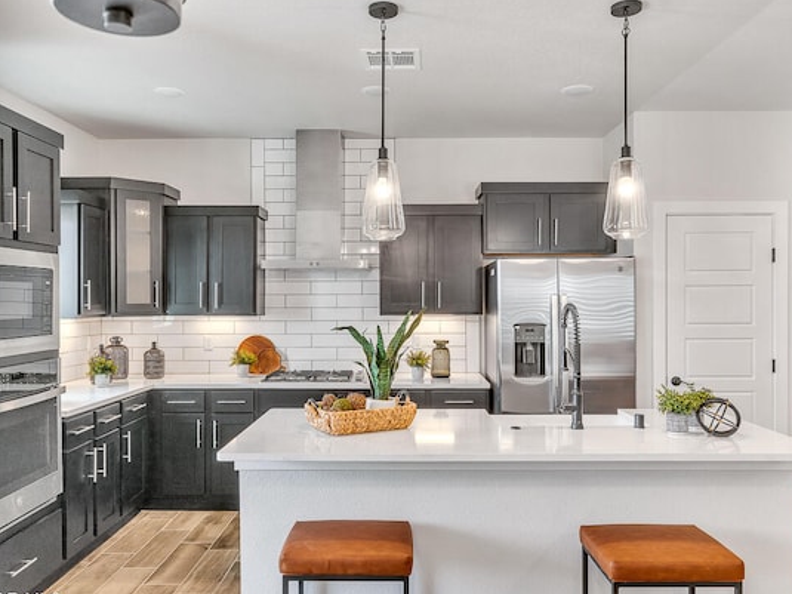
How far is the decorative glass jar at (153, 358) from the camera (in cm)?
505.5
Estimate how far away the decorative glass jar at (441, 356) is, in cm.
499.6
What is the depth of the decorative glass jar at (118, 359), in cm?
489.5
